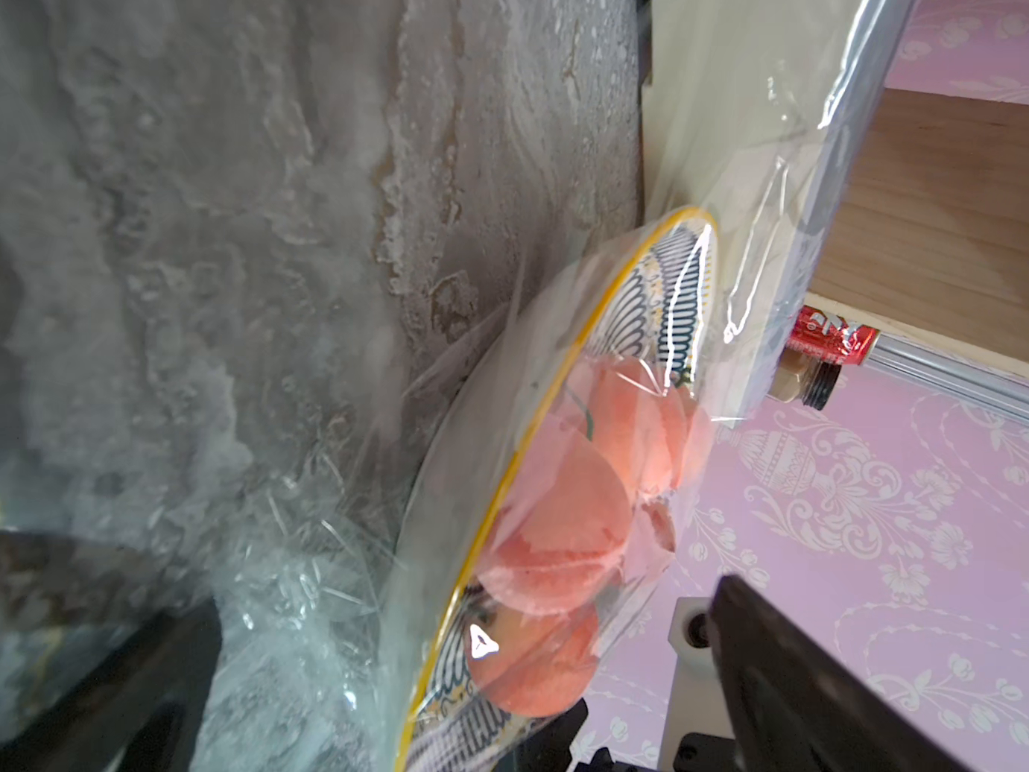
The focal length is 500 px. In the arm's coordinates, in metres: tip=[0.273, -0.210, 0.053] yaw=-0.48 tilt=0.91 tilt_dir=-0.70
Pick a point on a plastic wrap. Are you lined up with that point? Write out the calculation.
Plastic wrap: pixel (299, 575)
Going straight down, the gripper lands at: (332, 486)
Error right in the image ≈ -0.014 m
Error up in the image ≈ -0.017 m
Image right, in the arm's axes = (cos(yaw), sin(yaw)) = (cos(-0.48), sin(-0.48)) = (0.887, -0.462)
Image up, in the arm's axes = (-sin(yaw), cos(yaw)) = (0.462, 0.887)
Move = error right · image right + error up · image up = -0.014 · (0.887, -0.462) + (-0.017) · (0.462, 0.887) = (-0.020, -0.009) m
Target = tip + move = (0.273, -0.210) + (-0.020, -0.009) = (0.253, -0.219) m
Length of the move = √((-0.020)² + (-0.009)²) = 0.022 m
Lined up (within 0.02 m)? 0.022 ≥ 0.02, so no
